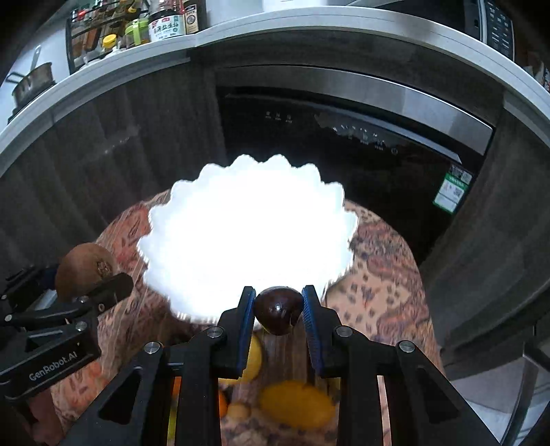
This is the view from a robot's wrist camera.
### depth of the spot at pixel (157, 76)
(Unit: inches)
12.9 in.

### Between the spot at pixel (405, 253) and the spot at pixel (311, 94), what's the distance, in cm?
roughly 32.1 cm

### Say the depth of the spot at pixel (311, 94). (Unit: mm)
Close to 323 mm.

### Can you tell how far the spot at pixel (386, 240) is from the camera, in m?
The camera is 0.305 m from the spot at pixel (386, 240).

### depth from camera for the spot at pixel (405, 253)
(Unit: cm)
Close to 28.7 cm.

